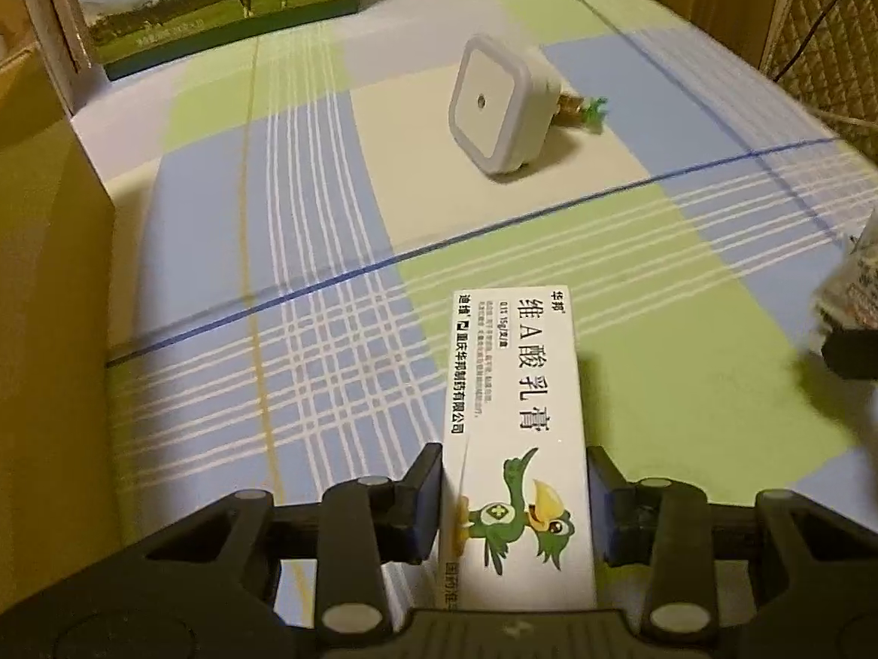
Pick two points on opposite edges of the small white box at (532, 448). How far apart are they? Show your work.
Physical size ≈ 3.6 cm
Endpoints: (443, 448), (584, 448)
Size in the image = 584 - 443 = 141 px
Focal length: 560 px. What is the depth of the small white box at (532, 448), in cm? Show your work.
Depth = focal length * physical size / size in the image = 560 * 3.6 / 141 = 14.3 cm
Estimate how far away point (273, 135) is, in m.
0.334
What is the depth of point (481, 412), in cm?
14.9
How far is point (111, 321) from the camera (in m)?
0.244
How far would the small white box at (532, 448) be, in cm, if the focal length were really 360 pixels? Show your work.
Depth = focal length * physical size / size in the image = 360 * 3.6 / 141 = 9.2 cm
